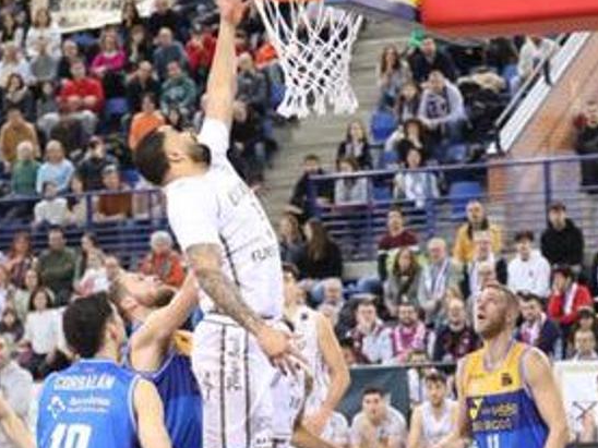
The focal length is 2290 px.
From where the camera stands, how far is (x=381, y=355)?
21959mm

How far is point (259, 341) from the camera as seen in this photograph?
30.7ft

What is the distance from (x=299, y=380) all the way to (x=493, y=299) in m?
1.34

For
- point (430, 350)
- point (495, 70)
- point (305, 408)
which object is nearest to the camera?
point (305, 408)

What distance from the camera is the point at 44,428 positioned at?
9.04 m

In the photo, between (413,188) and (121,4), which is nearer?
(413,188)

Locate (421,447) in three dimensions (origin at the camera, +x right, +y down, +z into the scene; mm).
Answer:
(1090, 1985, 20365)

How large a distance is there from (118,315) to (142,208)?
15880 mm

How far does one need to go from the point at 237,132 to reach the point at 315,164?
1610 mm

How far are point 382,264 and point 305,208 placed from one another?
4.57 ft

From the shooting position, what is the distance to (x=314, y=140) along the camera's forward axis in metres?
27.3

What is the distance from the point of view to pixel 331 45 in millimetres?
14407

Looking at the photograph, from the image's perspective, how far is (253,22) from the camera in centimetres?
2755

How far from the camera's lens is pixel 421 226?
78.8 ft

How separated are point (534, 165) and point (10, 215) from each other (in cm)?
657

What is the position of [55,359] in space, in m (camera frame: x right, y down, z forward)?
(-2.26, 1.25, 21.14)

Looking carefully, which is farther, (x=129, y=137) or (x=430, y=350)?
(x=129, y=137)

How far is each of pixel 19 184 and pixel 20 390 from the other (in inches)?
233

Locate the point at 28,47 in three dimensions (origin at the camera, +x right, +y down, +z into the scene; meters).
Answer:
(-3.44, -2.25, 29.20)

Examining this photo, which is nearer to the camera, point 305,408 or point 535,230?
point 305,408

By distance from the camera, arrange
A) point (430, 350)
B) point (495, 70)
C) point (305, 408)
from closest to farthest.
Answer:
point (305, 408), point (430, 350), point (495, 70)

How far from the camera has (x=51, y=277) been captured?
957 inches

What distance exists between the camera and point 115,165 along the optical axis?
26133 mm
